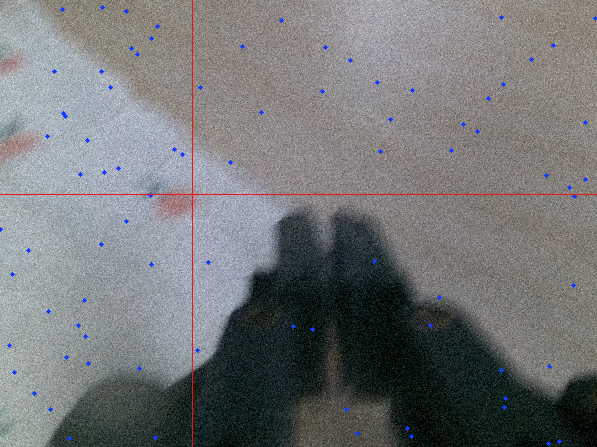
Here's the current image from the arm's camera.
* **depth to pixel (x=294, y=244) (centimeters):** 8.9
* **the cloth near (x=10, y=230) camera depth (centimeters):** 16.2
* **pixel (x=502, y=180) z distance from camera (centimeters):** 14.0
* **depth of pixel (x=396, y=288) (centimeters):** 7.6
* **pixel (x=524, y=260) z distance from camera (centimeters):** 12.5
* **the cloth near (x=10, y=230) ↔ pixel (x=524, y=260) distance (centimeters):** 17.8
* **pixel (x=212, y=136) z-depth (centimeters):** 17.2
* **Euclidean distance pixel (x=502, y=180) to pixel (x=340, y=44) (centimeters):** 9.3
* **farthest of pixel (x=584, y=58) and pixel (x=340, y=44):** pixel (x=340, y=44)
